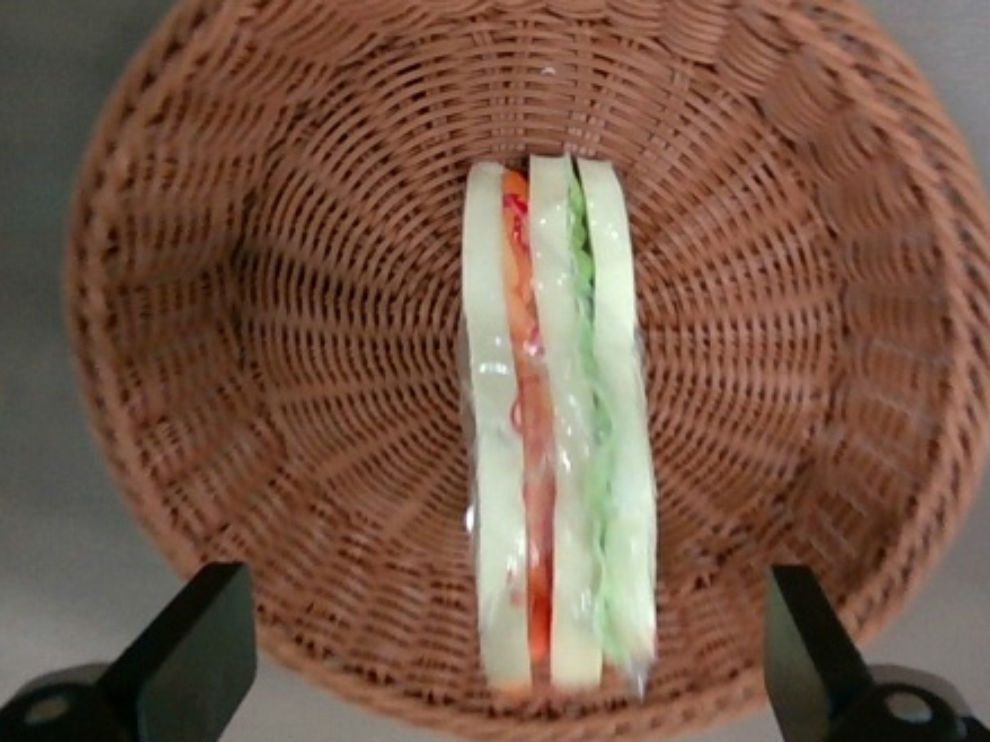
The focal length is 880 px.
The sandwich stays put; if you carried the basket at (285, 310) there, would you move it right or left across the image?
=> right
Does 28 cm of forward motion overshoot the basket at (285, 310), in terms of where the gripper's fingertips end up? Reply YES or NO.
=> YES.
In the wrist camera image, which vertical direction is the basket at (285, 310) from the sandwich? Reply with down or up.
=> up
